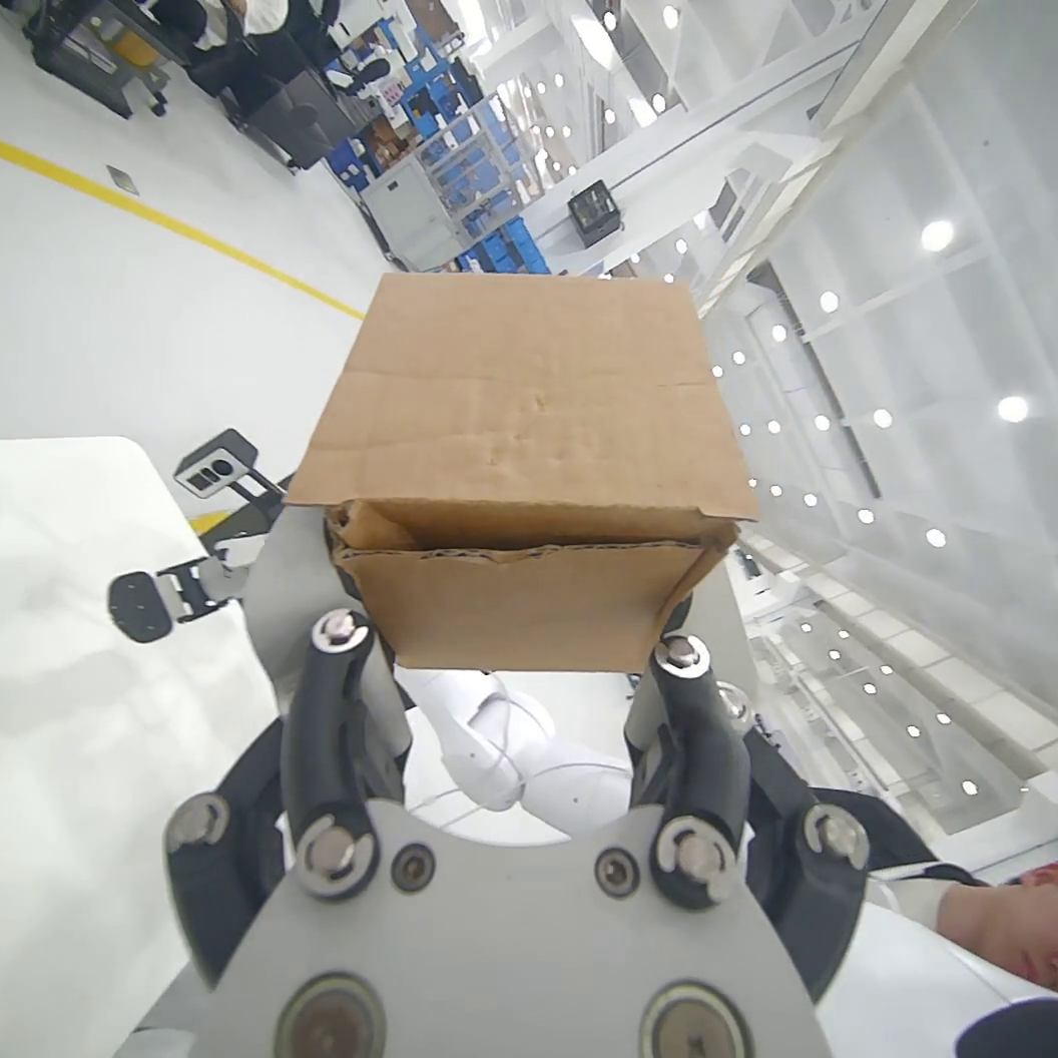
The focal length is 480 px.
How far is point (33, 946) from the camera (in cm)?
35.0
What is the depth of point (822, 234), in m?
6.983
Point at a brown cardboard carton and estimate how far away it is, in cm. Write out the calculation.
Pixel: (526, 468)
Endpoints: (298, 467), (746, 478)
Span in the image = √((746 - 298)² + (478 - 467)²) = 448 px
Physical span ≈ 8.0 cm
Depth = focal length × physical span / span in the image = 480 × 8.0 / 448 = 8.6 cm
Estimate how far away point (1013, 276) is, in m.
5.030
